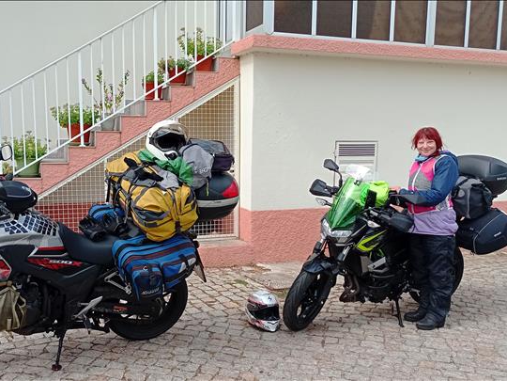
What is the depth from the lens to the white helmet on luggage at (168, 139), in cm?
341.0
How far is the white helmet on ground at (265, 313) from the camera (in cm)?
394.5
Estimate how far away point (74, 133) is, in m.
5.799
